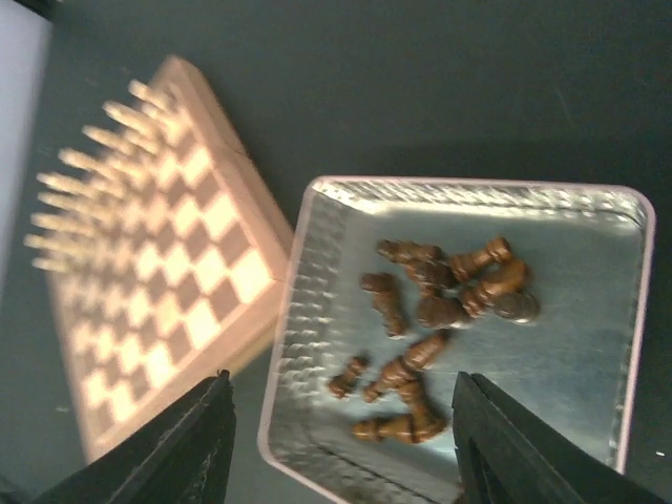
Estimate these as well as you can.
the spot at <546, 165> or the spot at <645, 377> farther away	the spot at <546, 165>
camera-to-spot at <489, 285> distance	21.0cm
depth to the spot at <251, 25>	37.9cm
